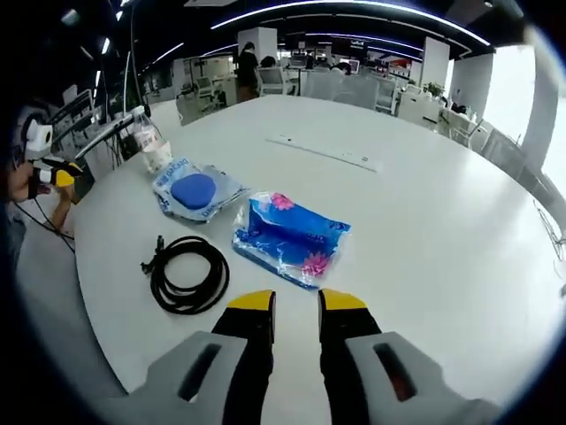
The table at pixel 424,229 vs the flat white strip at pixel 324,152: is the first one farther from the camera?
nope

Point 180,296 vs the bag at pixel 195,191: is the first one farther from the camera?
nope

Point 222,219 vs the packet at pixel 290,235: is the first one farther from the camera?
yep

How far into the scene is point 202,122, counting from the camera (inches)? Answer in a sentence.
The distance between the lens and point 202,122 is 26.4 inches.

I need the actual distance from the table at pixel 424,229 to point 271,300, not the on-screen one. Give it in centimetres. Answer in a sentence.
Point 271,300 lies at a distance from the table at pixel 424,229 of about 29.0 centimetres.

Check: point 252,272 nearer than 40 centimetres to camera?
yep

